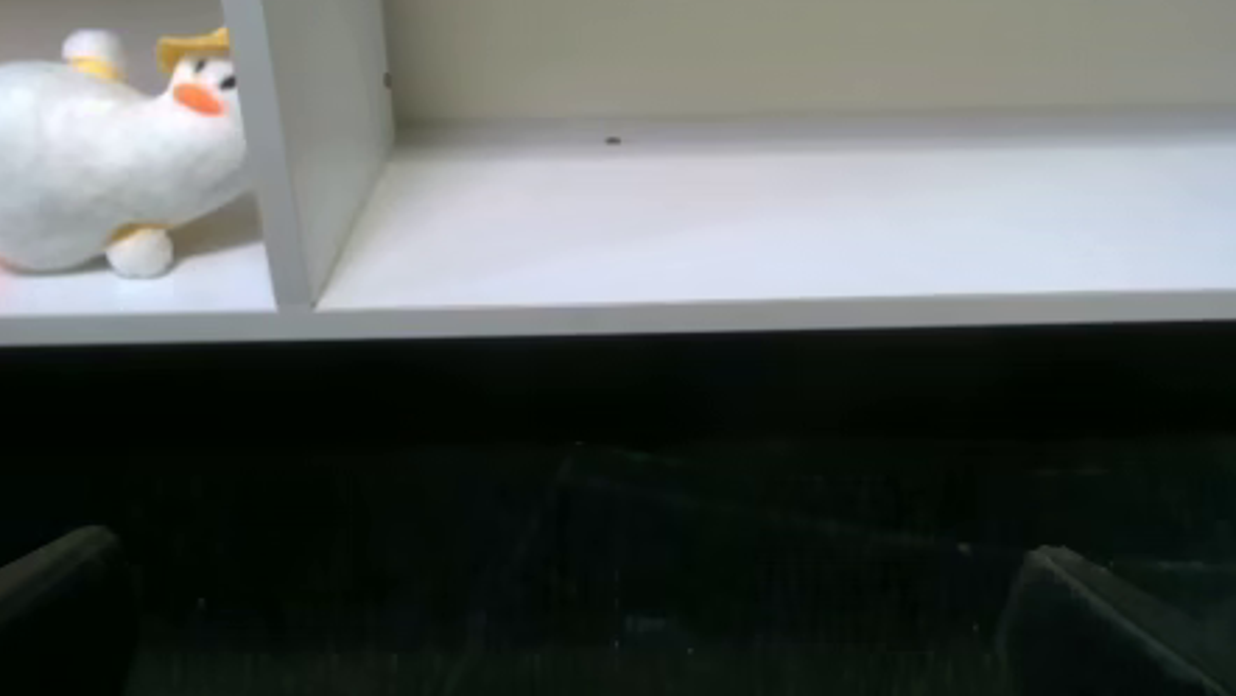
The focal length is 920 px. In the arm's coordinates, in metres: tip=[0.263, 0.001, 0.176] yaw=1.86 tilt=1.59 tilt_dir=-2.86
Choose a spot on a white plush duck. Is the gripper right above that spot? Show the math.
White plush duck: pixel (88, 166)
Where the gripper would land: below the picture
Offset right in the picture ~ -0.174 m
Offset up in the picture ~ 0.224 m
Picture right, in the arm's axes = (cos(yaw), sin(yaw)) = (cos(1.86), sin(1.86)) = (-0.285, 0.958)
Picture up, in the arm's axes = (-sin(yaw), cos(yaw)) = (-0.958, -0.285)
Move = offset right * picture right + offset up * picture up = -0.174 * (-0.285, 0.958) + 0.224 * (-0.958, -0.285) = (-0.165, -0.231) m
Goal = tip + move = (0.263, 0.001) + (-0.165, -0.231) = (0.098, -0.230) m
Length of the move = sqrt((-0.165)**2 + (-0.231)**2) = 0.284 m
Lined up (within 0.02 m)? 0.284 >= 0.02, so no
